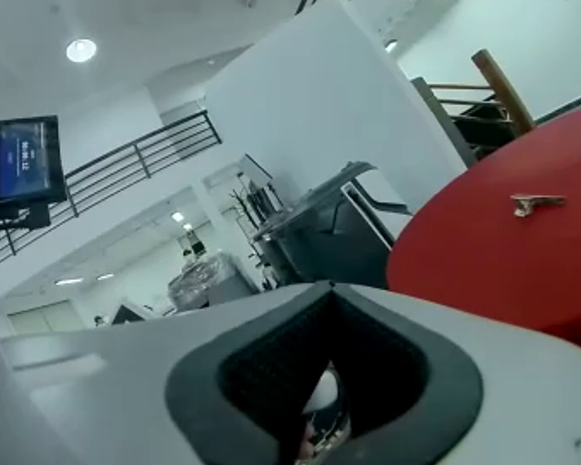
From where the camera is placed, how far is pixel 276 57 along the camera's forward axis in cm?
195.7

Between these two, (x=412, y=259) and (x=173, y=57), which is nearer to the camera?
(x=412, y=259)

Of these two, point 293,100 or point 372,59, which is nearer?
point 372,59

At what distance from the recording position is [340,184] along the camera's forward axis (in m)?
1.281

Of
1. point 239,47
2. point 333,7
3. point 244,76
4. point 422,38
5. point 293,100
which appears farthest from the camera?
point 239,47

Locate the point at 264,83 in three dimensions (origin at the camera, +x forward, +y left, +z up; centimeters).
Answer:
(232.7, 30.4, 147.9)

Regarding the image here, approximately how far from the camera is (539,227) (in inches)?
16.00

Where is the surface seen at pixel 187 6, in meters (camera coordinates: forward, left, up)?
(4.424, 2.670, 4.995)

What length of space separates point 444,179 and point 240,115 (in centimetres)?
275.7

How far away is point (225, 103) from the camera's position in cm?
346.2

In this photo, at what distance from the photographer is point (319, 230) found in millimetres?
1218

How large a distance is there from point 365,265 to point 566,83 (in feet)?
12.215

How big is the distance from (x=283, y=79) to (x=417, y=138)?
53.99 inches

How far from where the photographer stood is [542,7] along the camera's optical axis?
143.0 cm

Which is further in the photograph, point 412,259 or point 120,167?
point 120,167

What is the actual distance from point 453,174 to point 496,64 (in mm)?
1739

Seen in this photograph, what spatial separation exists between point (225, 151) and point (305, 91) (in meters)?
3.556

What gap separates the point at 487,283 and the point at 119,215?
5436 mm

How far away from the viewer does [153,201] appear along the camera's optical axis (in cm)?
473.1

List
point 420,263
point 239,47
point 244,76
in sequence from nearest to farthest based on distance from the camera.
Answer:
point 420,263 < point 244,76 < point 239,47

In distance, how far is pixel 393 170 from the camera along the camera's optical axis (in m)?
1.612

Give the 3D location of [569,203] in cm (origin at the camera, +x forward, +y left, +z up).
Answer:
(36.5, -58.3, 1.8)

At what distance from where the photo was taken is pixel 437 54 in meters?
3.025
